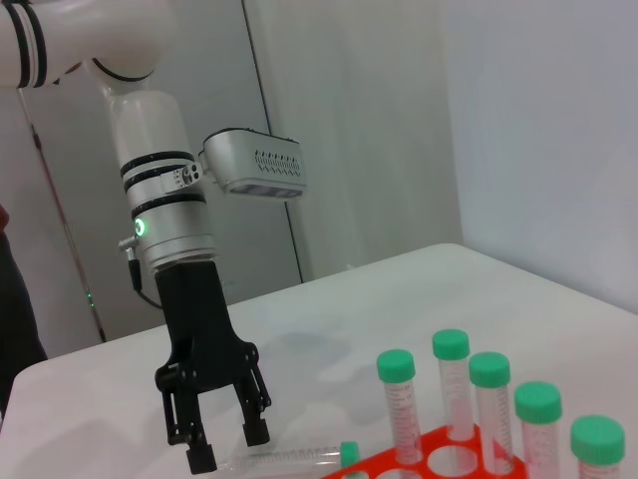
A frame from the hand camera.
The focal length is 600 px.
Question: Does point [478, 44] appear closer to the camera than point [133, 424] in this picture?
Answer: No

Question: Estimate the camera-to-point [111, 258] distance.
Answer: 2079 mm

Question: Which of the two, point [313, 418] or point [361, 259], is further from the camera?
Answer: Point [361, 259]

